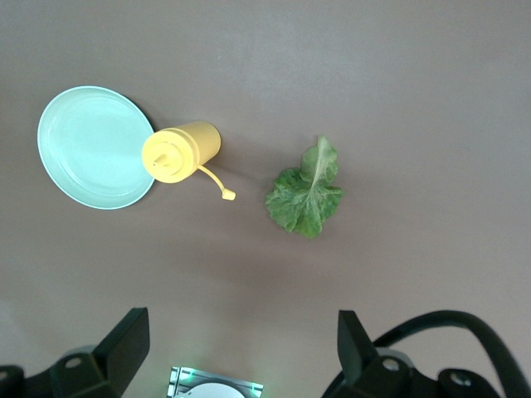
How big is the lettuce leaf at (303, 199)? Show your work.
Real size ~ 13.7 cm
Edges: (279, 224), (337, 167)
Size in pixels = sqrt((337 - 279)**2 + (224 - 167)**2) = 81 px
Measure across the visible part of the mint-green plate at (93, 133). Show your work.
Real size ~ 19.7 cm
Edges: (95, 86), (95, 207)
Size in pixels = 207 - 86 = 121 px
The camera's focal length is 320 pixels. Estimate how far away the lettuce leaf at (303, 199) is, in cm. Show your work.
Depth = focal length * real size / size in pixels = 320 * 13.7 / 81 = 54.1 cm
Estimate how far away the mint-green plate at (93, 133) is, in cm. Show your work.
Depth = focal length * real size / size in pixels = 320 * 19.7 / 121 = 52.1 cm
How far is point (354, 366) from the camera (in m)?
0.12
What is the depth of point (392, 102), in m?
0.49
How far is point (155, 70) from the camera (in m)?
0.50
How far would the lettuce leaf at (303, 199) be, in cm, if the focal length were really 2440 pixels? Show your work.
Depth = focal length * real size / size in pixels = 2440 * 13.7 / 81 = 412.7 cm
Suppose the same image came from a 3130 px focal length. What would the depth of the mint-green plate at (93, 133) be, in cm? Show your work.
Depth = focal length * real size / size in pixels = 3130 * 19.7 / 121 = 509.6 cm
